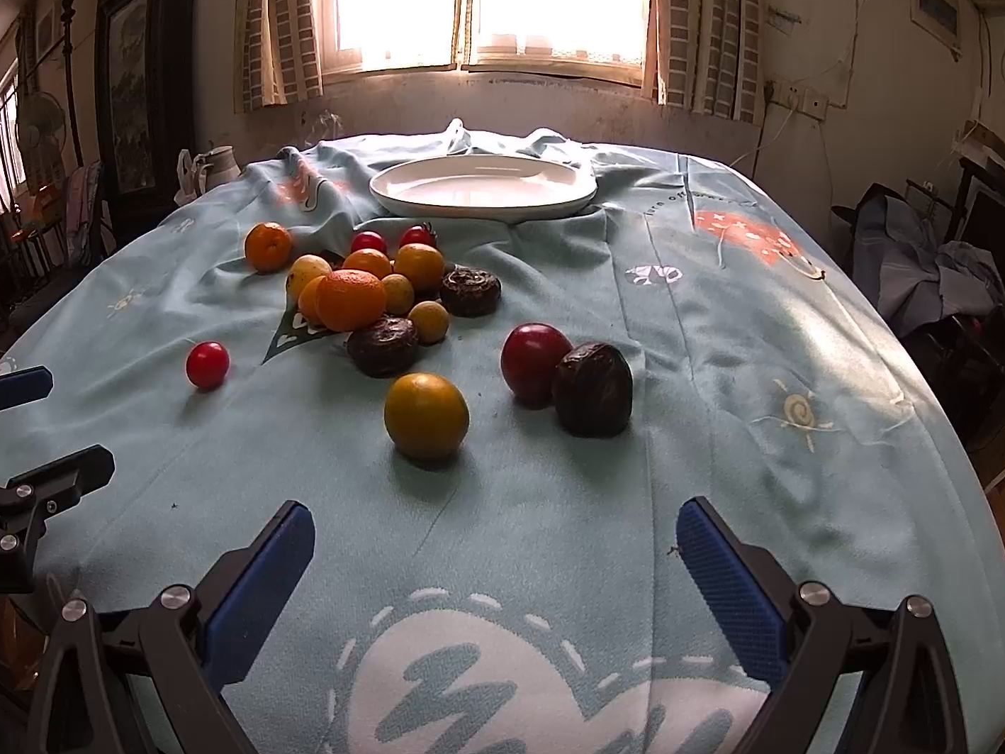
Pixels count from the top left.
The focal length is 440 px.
### Measuring horizontal pixel position from the image's left edge, is the dark wrinkled fruit at (x=593, y=389) nearer to that edge than the yellow-orange fruit at (x=426, y=416)?
No.

### Which way do you tap the dark wrinkled fruit at (x=593, y=389), right or left in this view, to open the gap between it and the yellow-orange fruit at (x=426, y=416)?
Right.

